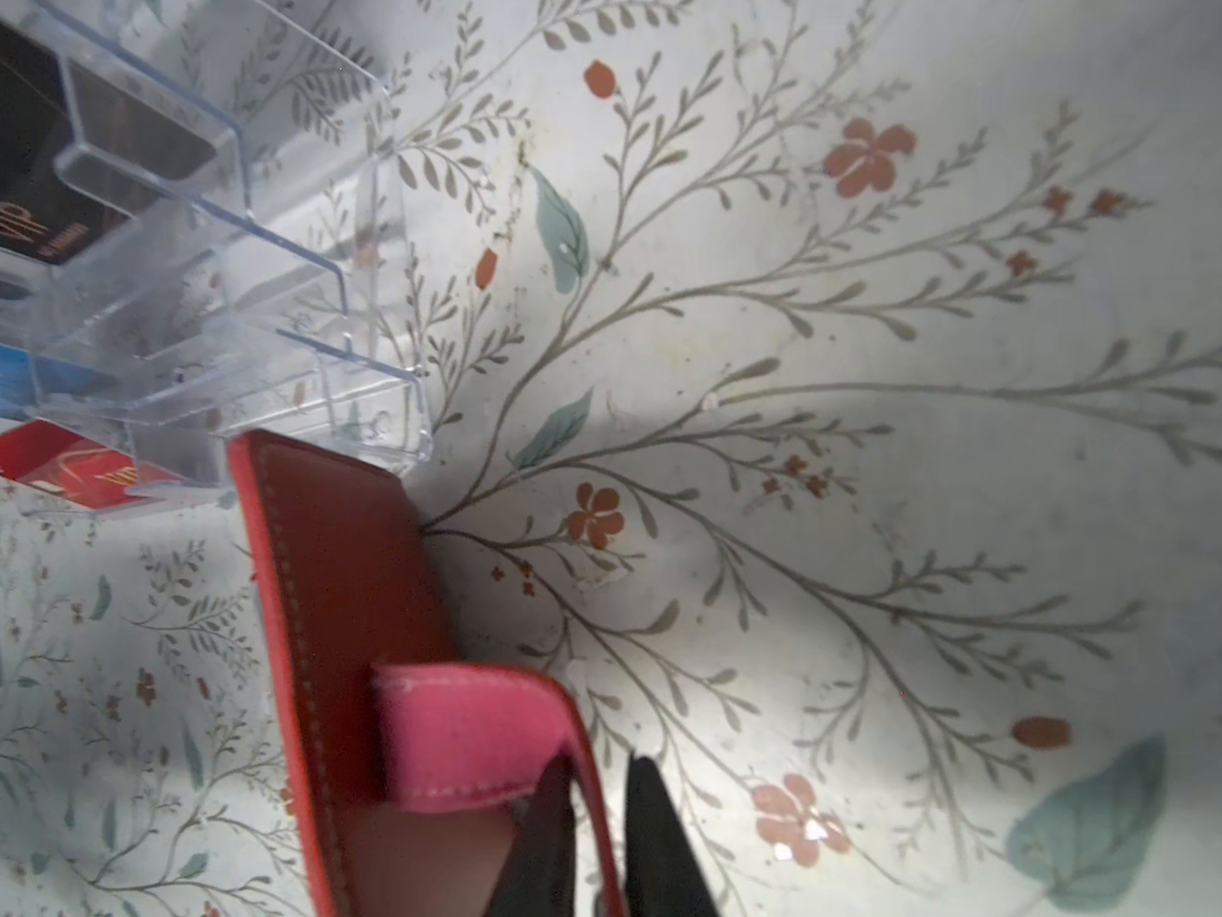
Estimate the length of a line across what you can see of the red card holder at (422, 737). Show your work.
Physical size ≈ 4.1 cm
Edge pixels: (283, 738), (556, 684)
Apparent size = √((556 − 283)² + (738 − 684)²) = 278 px
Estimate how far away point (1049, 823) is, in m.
0.099
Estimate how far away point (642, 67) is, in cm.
12.7
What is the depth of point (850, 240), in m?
0.109
